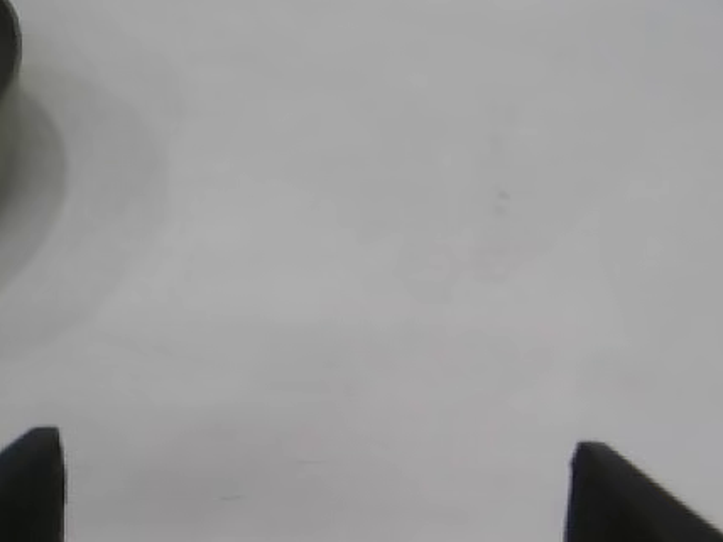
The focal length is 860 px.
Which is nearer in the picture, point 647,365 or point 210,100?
point 647,365

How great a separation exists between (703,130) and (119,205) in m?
0.313

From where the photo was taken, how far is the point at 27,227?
423 millimetres

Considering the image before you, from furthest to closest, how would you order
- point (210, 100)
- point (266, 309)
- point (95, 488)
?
point (210, 100) > point (266, 309) > point (95, 488)

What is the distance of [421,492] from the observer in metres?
0.345

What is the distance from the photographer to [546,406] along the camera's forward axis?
0.371 meters

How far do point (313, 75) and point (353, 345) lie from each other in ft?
0.615

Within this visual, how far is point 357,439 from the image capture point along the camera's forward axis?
0.358 meters

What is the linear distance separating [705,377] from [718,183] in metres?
0.122

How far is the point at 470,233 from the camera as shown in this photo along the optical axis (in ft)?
1.409

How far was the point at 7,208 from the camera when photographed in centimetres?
43.0

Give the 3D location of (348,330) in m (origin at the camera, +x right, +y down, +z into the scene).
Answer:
(-0.006, 0.027, 0.392)

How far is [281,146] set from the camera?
0.464 meters

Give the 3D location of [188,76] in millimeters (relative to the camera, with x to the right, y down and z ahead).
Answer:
(-100, -112, 496)

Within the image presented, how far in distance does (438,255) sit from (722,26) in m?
0.258

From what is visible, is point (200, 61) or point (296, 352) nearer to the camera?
point (296, 352)

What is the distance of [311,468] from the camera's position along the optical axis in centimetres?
34.9

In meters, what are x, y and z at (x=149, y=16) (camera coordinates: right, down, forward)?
(-0.130, -0.157, 0.530)

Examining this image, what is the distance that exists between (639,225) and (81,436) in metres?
0.281

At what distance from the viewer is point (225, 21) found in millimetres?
530

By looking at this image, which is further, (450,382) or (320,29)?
(320,29)

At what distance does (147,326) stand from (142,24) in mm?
225

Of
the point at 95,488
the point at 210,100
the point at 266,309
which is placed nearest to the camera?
the point at 95,488
